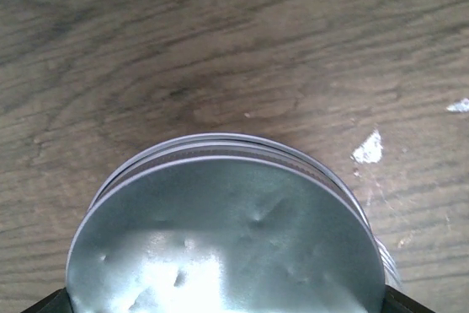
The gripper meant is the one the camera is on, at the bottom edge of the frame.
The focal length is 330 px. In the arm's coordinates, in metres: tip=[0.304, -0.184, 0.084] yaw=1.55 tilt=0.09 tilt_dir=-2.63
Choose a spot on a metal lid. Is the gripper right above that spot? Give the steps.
Metal lid: pixel (227, 234)
Spot straight below the gripper: (224, 305)
Offset right in the image ≈ 0.001 m
Offset up in the image ≈ 0.028 m
Image right, in the arm's axes = (cos(yaw), sin(yaw)) = (cos(1.55), sin(1.55)) = (0.021, 1.000)
Image up, in the arm's axes = (-sin(yaw), cos(yaw)) = (-1.000, 0.021)
Move = offset right · image right + offset up · image up = 0.001 · (0.021, 1.000) + 0.028 · (-1.000, 0.021) = (-0.028, 0.002) m
Target = tip + move = (0.304, -0.184) + (-0.028, 0.002) = (0.276, -0.182) m
Distance to move = √((-0.028)² + 0.002²) = 0.028 m
Lined up (within 0.02 m)? 0.028 ≥ 0.02, so no
